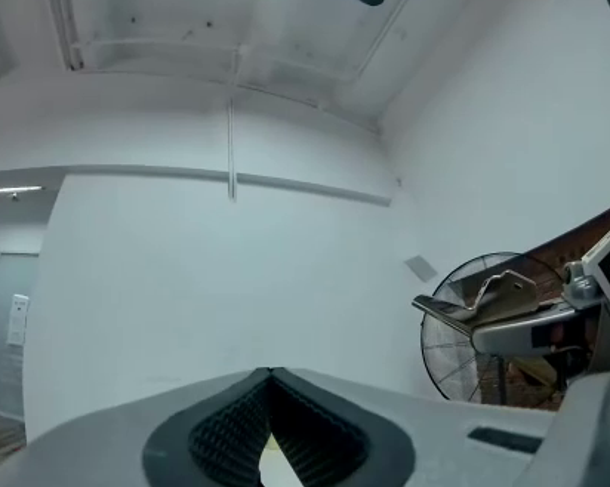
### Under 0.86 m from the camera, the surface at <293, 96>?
no

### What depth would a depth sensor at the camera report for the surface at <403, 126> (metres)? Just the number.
1.97

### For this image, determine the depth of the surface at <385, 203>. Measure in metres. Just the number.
1.83

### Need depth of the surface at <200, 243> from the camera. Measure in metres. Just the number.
1.06

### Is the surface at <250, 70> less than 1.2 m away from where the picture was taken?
no

